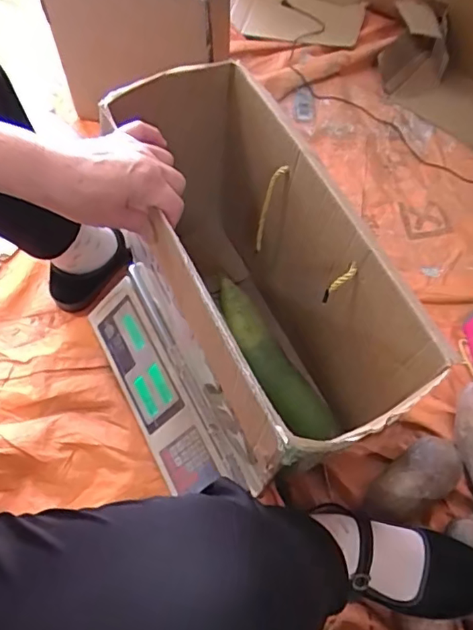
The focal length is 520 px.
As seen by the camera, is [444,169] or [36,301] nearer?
[36,301]

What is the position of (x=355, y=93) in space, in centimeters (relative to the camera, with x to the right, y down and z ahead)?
(24.2, -45.1, 105.9)

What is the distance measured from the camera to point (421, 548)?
0.561 m

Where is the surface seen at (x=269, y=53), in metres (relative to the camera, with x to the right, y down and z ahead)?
(0.070, -0.555, 1.106)

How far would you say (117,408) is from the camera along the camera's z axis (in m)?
0.716

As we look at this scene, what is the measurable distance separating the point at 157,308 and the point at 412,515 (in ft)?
1.352

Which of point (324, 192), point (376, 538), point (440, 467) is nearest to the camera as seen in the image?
point (324, 192)

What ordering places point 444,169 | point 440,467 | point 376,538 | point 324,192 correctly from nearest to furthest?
point 324,192
point 376,538
point 440,467
point 444,169

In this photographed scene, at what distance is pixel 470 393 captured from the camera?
0.711m

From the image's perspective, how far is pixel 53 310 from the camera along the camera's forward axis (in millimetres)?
784

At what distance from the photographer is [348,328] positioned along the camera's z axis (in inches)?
20.25

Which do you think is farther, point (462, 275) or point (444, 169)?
point (444, 169)

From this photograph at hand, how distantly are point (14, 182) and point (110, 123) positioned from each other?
0.401ft

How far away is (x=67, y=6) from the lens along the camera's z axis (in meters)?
0.783

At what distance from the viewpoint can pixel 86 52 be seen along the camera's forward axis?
2.724ft

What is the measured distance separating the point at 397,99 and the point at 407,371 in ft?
2.723

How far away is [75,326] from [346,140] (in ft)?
2.003

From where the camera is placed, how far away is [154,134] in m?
0.461

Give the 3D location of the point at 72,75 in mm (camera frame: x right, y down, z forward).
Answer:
(-276, -403, 875)

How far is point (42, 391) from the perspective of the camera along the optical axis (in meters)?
0.714

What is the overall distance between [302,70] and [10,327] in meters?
0.797

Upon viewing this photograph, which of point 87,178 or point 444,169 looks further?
point 444,169

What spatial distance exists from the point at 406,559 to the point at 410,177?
657mm
